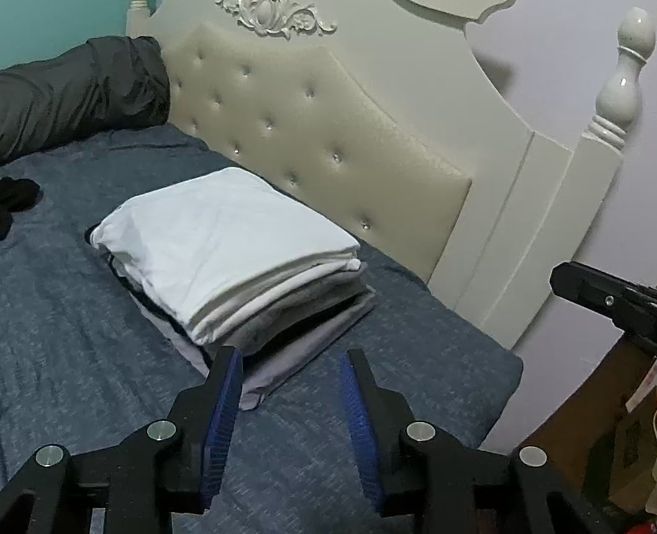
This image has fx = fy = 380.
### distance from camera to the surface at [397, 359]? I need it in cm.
Around 53.0 cm.

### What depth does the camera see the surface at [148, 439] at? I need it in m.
Estimated at 0.074 m.

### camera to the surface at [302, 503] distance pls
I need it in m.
Close to 0.351 m.

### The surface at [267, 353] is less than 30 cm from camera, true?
no

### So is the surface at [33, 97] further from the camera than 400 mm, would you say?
yes

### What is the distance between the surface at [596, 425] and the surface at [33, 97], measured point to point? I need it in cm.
Around 214.9 cm, point to point.

